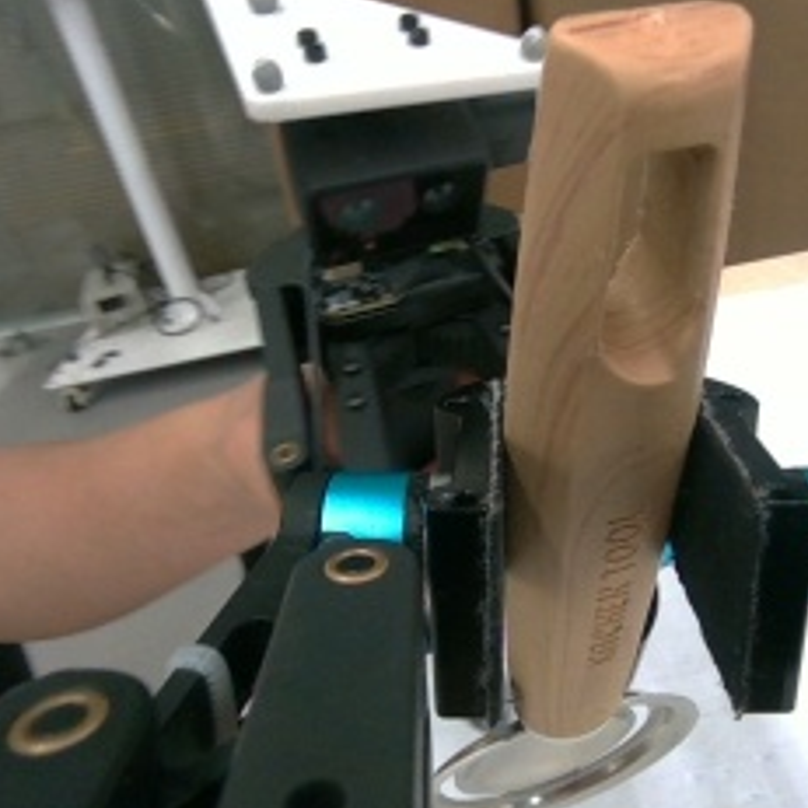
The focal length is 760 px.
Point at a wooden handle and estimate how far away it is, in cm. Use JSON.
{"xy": [648, 68], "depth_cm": 6.4}
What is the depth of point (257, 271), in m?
0.195
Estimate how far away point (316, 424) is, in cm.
16.9
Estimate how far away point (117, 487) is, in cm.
31.9
